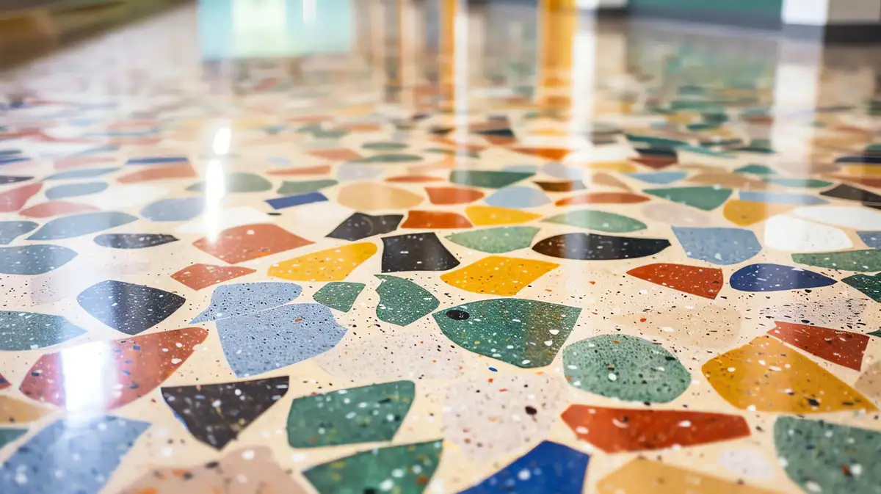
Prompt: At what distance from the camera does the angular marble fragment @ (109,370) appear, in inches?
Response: about 19.1 inches

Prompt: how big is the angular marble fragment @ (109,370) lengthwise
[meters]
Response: about 0.075 meters

